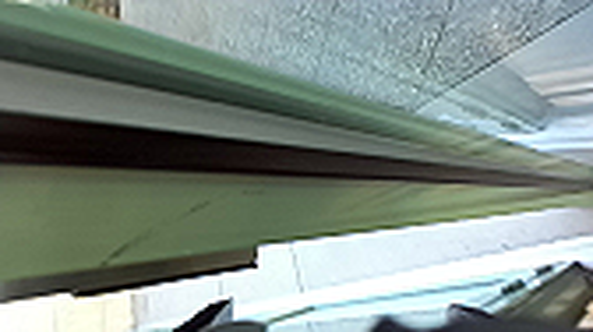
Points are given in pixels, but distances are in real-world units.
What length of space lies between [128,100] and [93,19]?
0.03 meters

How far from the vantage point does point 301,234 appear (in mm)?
156

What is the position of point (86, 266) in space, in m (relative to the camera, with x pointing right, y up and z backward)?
(-0.077, -0.037, -0.117)

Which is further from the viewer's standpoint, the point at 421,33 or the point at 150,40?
the point at 421,33

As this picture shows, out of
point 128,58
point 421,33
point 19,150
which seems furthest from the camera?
point 421,33

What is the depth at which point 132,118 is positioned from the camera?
126 mm

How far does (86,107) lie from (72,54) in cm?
2.0

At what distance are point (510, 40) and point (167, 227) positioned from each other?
1025mm

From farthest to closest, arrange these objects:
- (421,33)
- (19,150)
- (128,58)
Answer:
(421,33), (128,58), (19,150)

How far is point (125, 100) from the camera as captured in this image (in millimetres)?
130

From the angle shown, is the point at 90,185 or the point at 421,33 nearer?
the point at 90,185

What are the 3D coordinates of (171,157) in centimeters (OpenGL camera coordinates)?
(-5.0, 0.4, -12.9)

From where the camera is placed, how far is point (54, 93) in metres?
0.12

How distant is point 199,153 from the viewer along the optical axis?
0.444 feet

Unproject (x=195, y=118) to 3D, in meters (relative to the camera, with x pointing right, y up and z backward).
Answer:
(-0.045, 0.021, -0.143)

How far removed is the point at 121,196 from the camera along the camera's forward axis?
4.83 inches

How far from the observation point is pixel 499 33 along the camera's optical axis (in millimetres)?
866

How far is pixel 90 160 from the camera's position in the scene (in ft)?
0.37

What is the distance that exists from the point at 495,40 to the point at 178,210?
1017 millimetres

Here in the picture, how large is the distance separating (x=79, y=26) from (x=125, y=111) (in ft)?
0.11

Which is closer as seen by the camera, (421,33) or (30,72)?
(30,72)

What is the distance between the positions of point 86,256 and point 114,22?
87mm

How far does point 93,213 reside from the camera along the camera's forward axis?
11.9 cm
